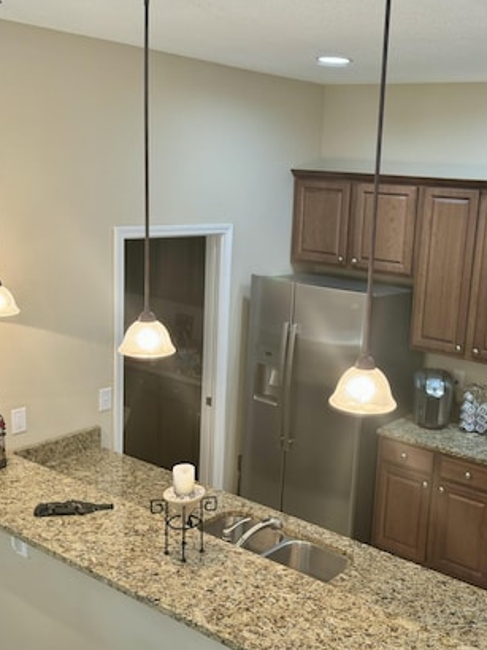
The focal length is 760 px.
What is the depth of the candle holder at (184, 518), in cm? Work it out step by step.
Edges: (184, 495), (184, 562)
True size ~ 23.4 cm
Size in pixels = 562 - 495 = 67 px
Distance = focal length * true size / size in pixels = 760 * 23.4 / 67 = 265.4 cm
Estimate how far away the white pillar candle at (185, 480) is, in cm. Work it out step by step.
Edges: (183, 462), (183, 498)
True size ~ 12.2 cm
Size in pixels = 498 - 462 = 36 px
Distance = focal length * true size / size in pixels = 760 * 12.2 / 36 = 257.6 cm
